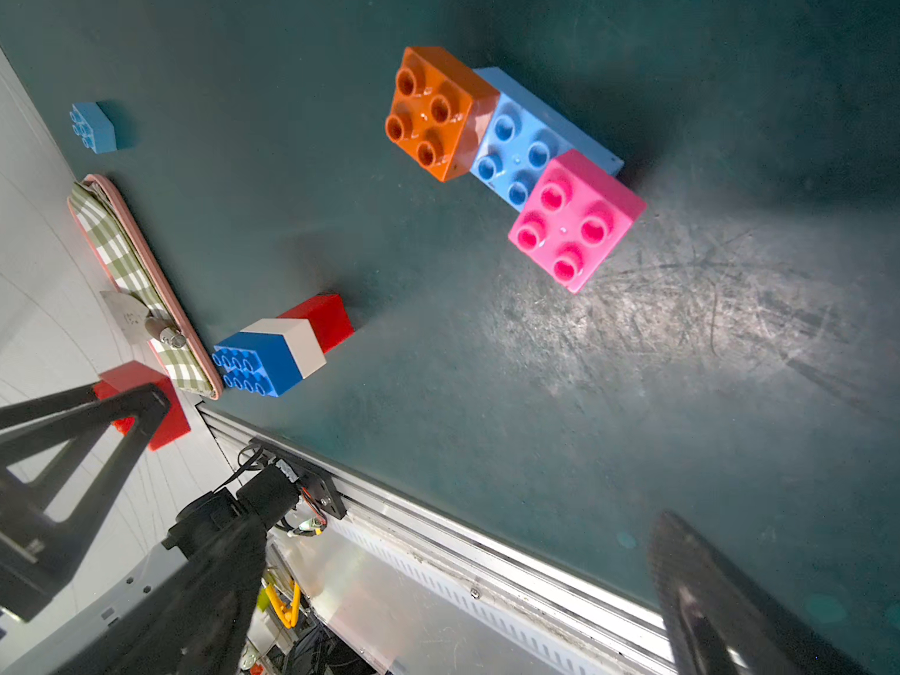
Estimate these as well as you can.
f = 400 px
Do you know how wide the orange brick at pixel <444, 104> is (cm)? approx. 3.5 centimeters
